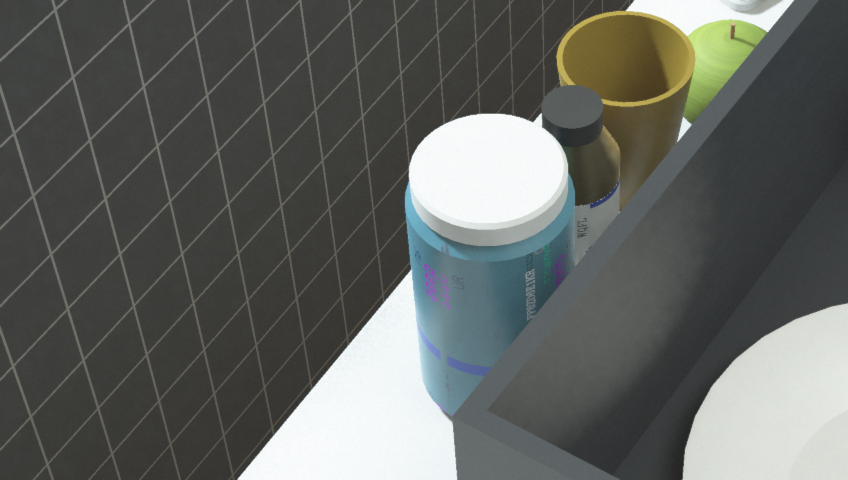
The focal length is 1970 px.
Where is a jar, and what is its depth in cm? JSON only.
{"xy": [484, 243], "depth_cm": 87.1}
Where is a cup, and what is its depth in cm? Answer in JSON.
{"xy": [632, 73], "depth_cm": 106.0}
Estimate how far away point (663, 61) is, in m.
1.044
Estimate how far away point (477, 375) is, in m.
0.939
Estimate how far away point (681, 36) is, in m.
1.022
